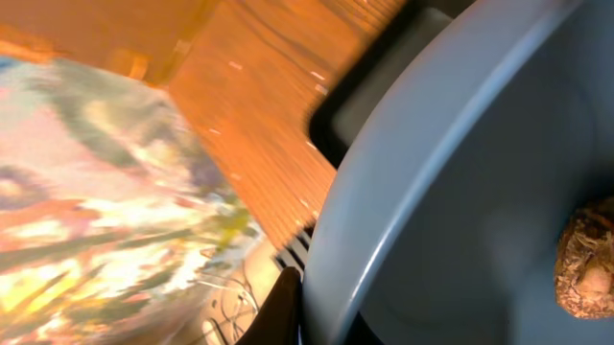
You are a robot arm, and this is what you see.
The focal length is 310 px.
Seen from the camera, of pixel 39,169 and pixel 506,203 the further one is pixel 39,169.
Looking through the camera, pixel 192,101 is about 18.9 in away.
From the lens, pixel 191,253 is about 44.1 in away.
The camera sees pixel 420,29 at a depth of 12.2 in.
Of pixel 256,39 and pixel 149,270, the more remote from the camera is pixel 149,270.
